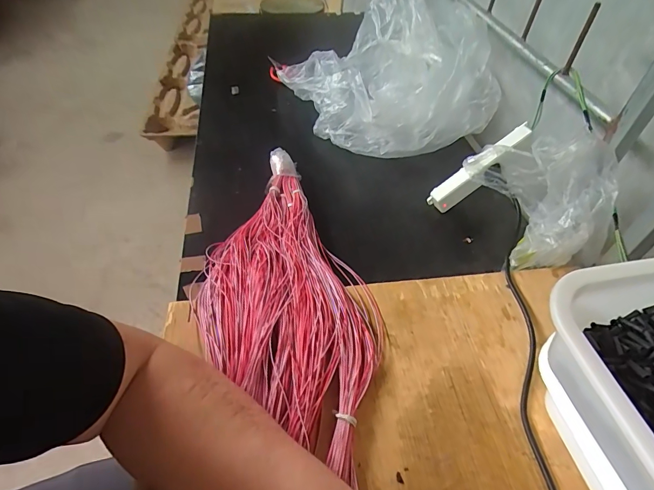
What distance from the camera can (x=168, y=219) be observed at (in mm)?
1447

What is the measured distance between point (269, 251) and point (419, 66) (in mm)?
560

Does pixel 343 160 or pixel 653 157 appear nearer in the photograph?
pixel 653 157

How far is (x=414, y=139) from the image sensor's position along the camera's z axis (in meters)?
0.749

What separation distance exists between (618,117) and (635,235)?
0.154m

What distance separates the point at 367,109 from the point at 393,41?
30.5cm

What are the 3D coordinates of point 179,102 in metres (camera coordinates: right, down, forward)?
(-0.760, -0.731, 1.934)

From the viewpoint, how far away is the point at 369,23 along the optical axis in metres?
0.904

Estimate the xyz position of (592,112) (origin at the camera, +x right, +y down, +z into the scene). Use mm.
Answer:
(366, -183, 519)

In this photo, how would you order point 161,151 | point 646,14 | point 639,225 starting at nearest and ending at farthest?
point 639,225
point 646,14
point 161,151

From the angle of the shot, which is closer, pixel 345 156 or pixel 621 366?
pixel 621 366

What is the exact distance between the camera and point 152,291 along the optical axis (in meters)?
1.440

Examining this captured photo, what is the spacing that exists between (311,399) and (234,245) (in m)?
0.278

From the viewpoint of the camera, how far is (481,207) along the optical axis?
0.711 metres

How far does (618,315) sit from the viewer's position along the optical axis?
35.2cm

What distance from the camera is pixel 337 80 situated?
777 millimetres

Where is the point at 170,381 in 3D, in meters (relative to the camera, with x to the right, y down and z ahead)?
(-0.138, 0.120, 0.332)

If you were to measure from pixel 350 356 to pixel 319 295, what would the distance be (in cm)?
8.9

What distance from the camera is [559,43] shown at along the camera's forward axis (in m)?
0.677

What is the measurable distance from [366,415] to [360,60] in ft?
2.576

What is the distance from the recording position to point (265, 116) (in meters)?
0.927

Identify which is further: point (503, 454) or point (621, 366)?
point (503, 454)

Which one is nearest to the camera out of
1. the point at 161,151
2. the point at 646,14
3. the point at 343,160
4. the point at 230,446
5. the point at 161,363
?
the point at 230,446
